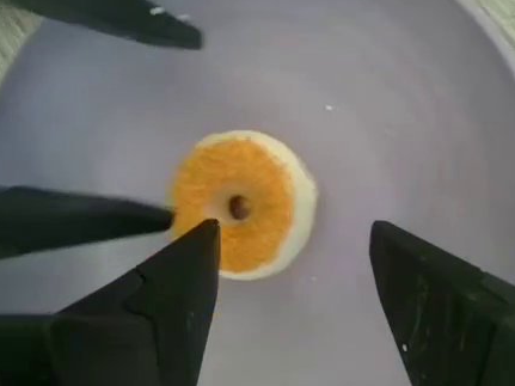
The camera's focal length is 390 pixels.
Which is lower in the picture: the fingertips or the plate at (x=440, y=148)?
the fingertips
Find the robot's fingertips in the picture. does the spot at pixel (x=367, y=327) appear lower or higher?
lower
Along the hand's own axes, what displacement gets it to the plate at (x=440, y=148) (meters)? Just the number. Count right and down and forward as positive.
[0.046, -0.024, 0.022]
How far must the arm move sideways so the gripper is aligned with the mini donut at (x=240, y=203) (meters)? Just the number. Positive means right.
-0.017
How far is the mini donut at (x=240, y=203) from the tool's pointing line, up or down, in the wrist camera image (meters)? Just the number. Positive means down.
-0.005
